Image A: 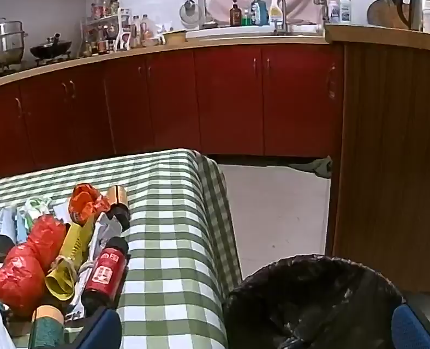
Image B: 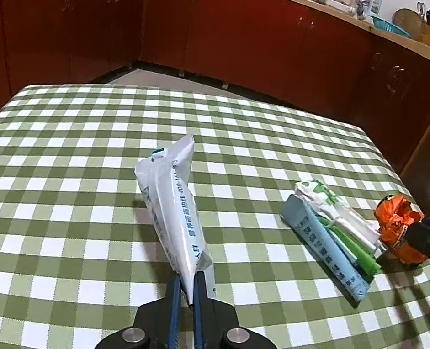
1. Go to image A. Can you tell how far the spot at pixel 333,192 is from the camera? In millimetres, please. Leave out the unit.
812
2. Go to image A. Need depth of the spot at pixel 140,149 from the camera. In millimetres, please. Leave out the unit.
2223
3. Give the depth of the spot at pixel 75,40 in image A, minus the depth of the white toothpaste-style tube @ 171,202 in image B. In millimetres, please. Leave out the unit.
2248
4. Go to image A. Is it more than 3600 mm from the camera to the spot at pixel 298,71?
nope
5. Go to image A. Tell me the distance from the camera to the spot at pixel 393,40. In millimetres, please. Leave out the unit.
590
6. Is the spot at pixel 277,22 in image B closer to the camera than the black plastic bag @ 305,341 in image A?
nope
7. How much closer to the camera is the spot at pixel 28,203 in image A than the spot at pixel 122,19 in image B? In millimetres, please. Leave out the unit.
1162
